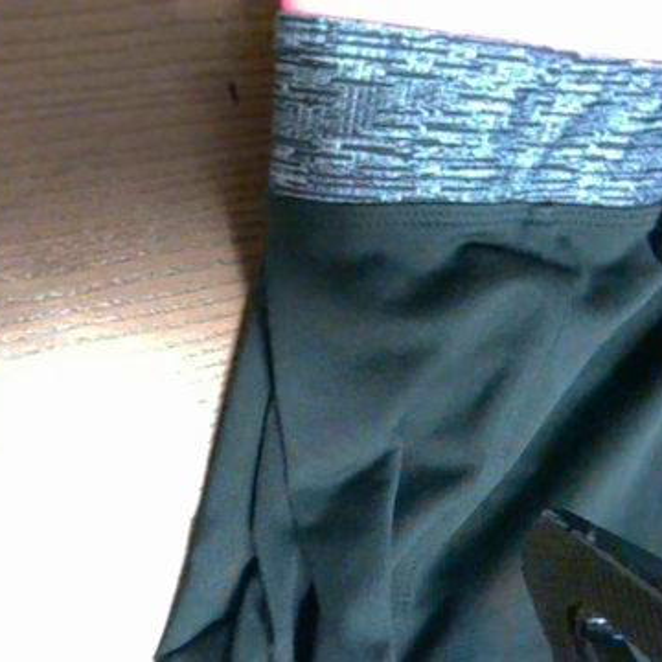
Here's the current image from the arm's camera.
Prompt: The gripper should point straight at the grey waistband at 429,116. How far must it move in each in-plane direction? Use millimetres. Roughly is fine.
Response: right: 49 millimetres, then up: 54 millimetres

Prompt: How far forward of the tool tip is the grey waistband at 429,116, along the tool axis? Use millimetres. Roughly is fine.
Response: 93 millimetres

